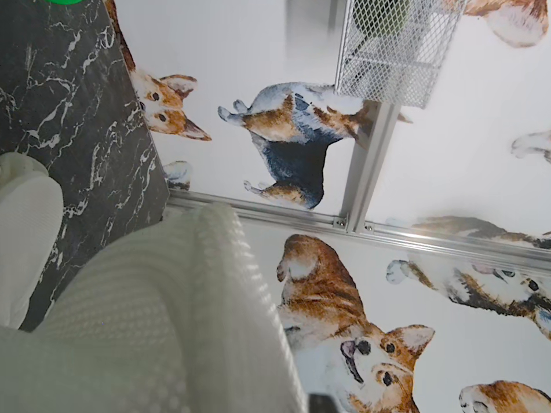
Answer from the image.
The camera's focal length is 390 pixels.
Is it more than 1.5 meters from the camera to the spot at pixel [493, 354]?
no
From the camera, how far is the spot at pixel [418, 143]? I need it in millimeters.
Its depth is about 667 millimeters.
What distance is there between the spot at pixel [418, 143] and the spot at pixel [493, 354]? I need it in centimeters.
roughly 41 centimeters
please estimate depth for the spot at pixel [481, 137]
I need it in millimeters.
Close to 628 millimeters.
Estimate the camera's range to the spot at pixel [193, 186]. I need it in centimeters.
89 centimeters or so.
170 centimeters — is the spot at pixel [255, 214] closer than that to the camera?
yes
